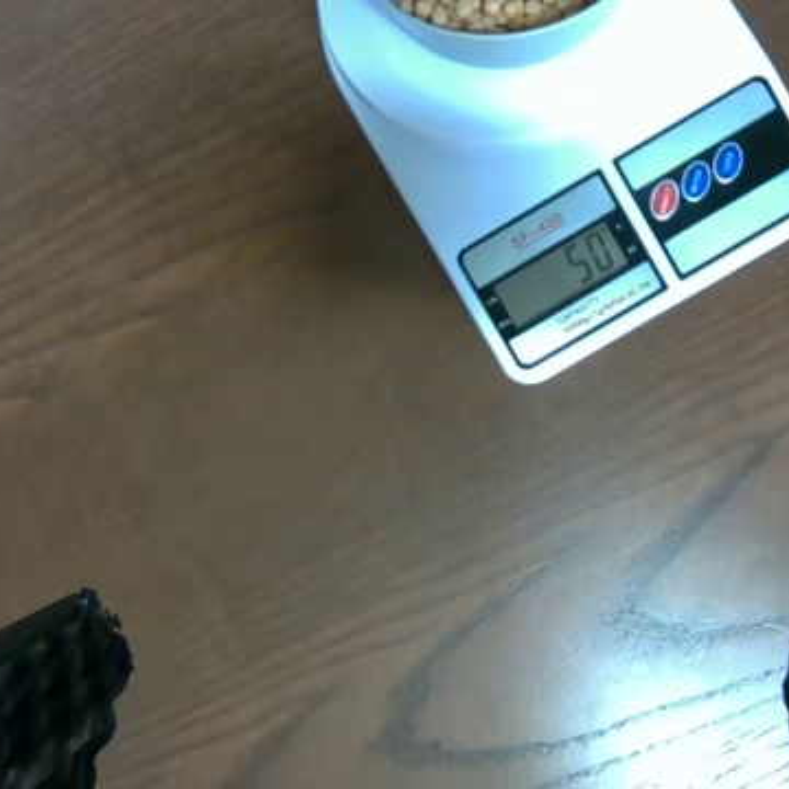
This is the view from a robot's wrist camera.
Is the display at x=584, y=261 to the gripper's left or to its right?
Right.

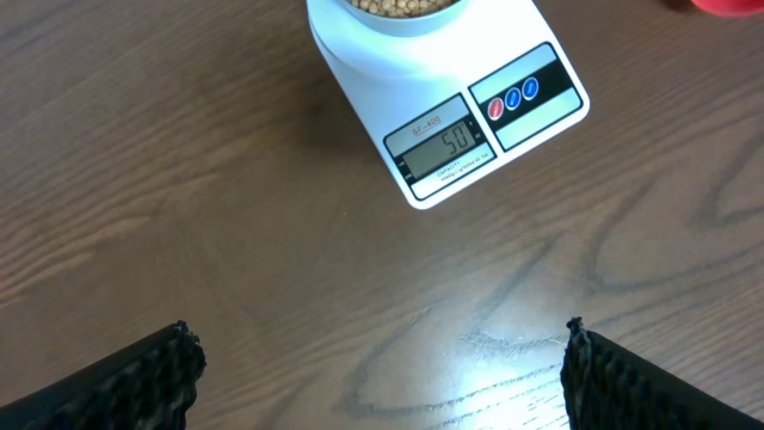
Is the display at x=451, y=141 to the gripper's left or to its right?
Right.

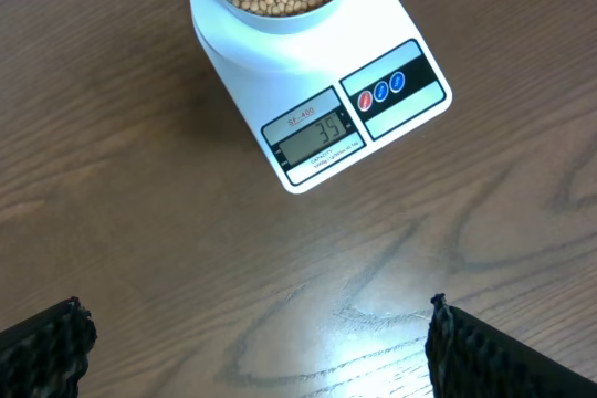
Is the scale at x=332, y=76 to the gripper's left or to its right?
Right.

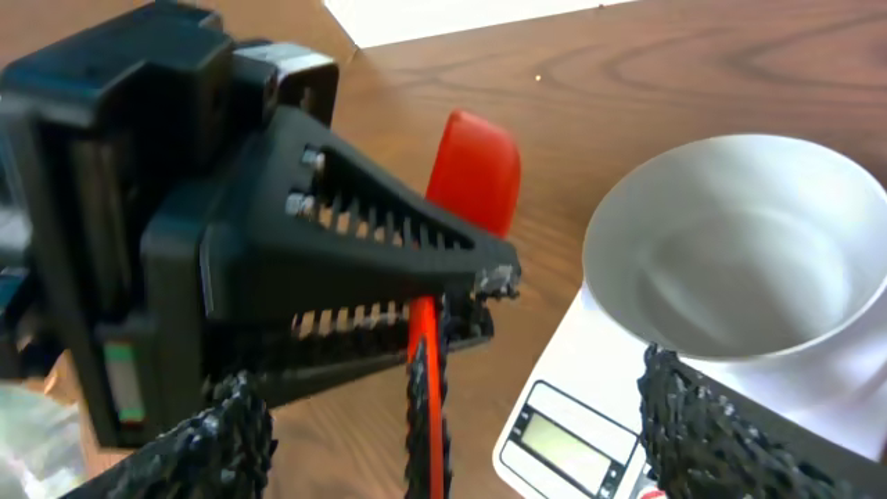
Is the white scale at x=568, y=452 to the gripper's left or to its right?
Right.

